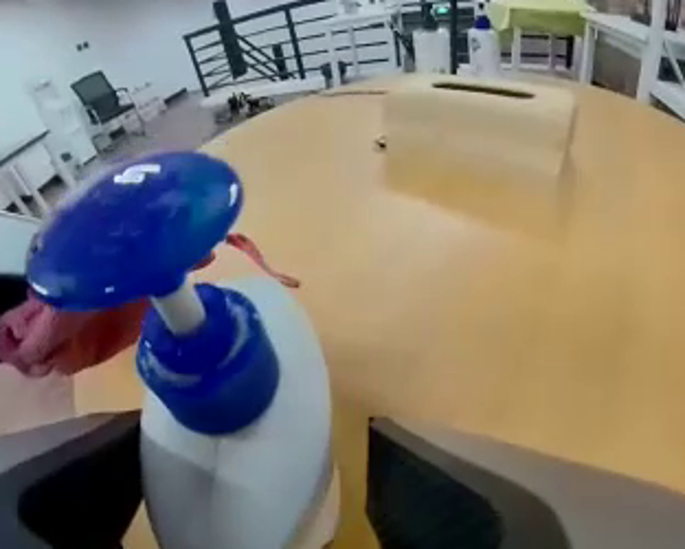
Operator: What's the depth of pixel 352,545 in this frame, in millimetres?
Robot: Pixel 352,545 sits about 158 mm away.
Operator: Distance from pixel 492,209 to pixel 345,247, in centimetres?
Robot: The distance is about 16.0 cm.
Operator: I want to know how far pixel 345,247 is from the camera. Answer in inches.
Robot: About 13.2 in from the camera.
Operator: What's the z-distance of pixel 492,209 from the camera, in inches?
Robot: Close to 13.6 in.
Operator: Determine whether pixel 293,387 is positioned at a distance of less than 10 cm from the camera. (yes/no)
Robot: Yes
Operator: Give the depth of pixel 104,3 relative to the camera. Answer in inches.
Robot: About 105.9 in.
